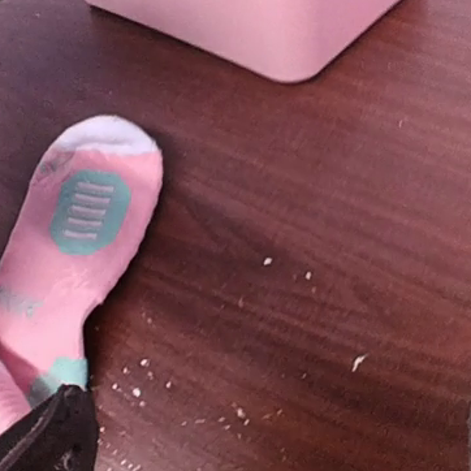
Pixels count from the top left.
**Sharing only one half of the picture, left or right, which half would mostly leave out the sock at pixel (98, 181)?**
right

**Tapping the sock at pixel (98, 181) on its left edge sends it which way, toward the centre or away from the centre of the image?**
toward the centre

